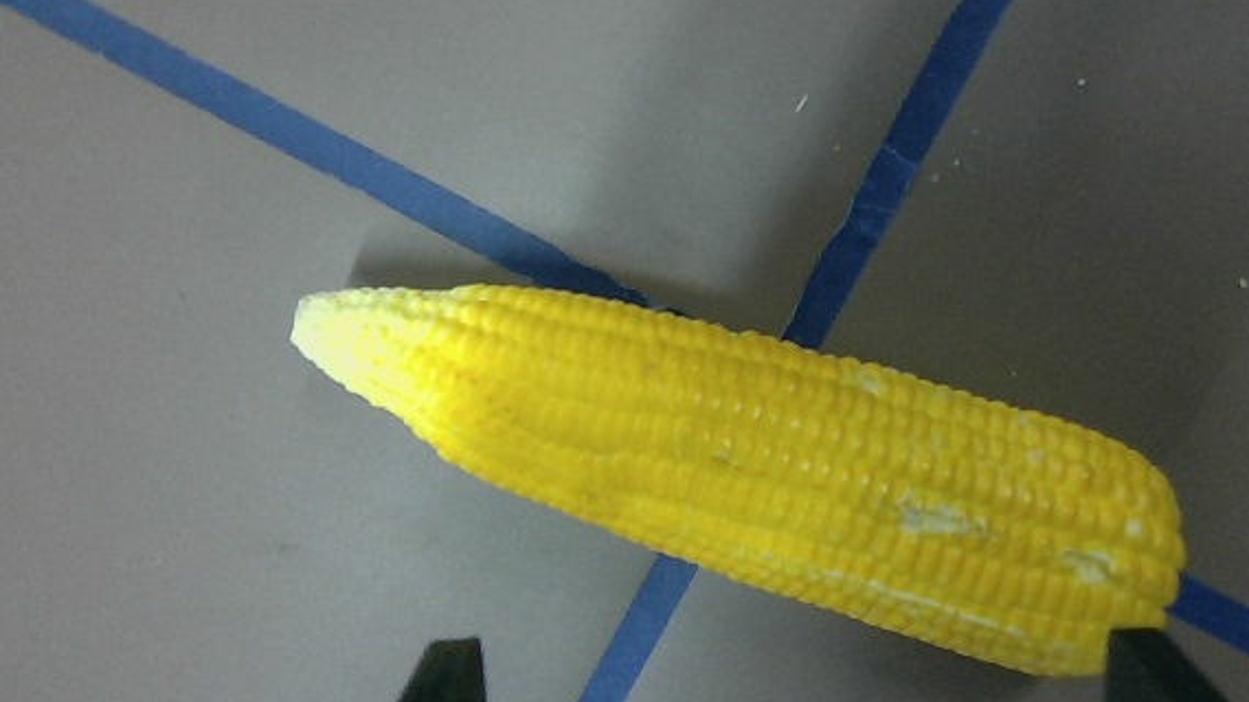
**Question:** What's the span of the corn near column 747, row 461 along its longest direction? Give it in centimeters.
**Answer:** It comes to about 18.2 centimeters.

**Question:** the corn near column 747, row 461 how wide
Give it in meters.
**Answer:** roughly 0.047 meters

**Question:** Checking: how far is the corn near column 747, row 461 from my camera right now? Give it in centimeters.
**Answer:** Approximately 19.1 centimeters.

